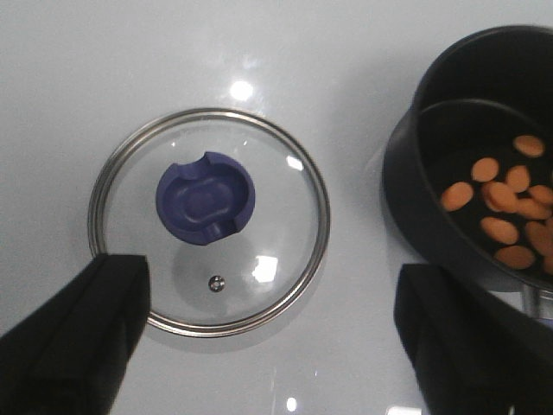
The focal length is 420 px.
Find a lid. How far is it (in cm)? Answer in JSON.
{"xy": [210, 192], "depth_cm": 27.1}
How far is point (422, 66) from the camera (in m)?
0.367
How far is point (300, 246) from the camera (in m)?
0.316
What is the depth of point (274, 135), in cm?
33.5
